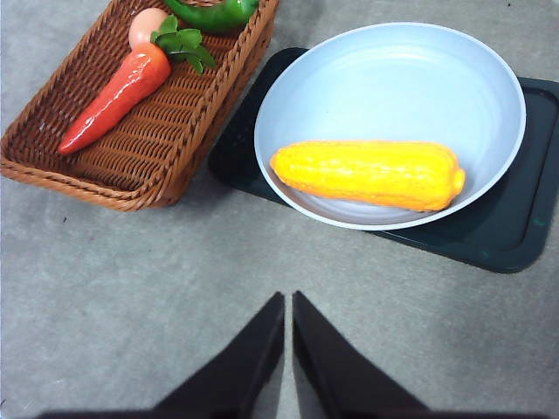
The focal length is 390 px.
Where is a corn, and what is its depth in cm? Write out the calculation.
Location: (367, 175)
Endpoints: (275, 173), (464, 177)
Apparent size = √((464 - 275)² + (177 - 173)²) = 189 px
Real size ≈ 13.0 cm
Depth = focal length × real size / apparent size = 390 × 13.0 / 189 = 26.8 cm
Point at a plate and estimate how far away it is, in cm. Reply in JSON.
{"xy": [393, 61], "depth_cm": 34.7}
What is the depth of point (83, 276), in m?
0.339
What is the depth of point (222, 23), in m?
0.392
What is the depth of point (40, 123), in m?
0.376
